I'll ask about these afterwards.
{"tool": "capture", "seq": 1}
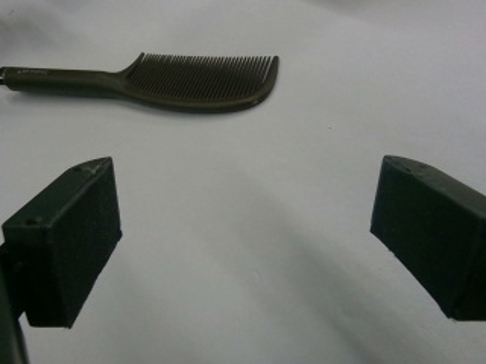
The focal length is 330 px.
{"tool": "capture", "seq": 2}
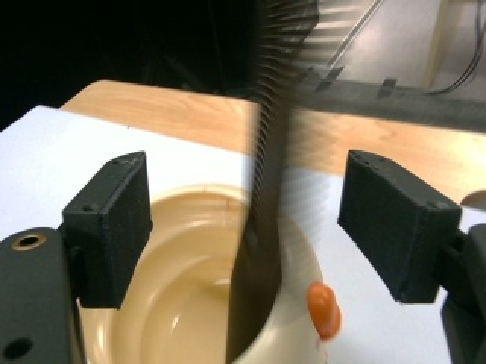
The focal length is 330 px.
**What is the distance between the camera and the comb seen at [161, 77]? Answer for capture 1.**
approx. 22 centimetres

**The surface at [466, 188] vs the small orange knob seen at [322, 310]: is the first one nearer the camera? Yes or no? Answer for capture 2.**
no

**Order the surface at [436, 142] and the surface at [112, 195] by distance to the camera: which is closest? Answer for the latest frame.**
the surface at [112, 195]

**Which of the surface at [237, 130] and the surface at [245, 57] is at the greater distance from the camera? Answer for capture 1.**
the surface at [245, 57]

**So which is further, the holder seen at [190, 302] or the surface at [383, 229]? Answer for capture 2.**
the holder seen at [190, 302]

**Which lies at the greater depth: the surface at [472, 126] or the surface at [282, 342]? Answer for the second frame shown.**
the surface at [472, 126]

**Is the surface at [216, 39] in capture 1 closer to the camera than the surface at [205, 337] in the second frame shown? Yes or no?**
no

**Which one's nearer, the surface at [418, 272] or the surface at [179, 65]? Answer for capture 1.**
the surface at [418, 272]

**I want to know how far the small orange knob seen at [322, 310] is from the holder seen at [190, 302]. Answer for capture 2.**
approx. 11 centimetres

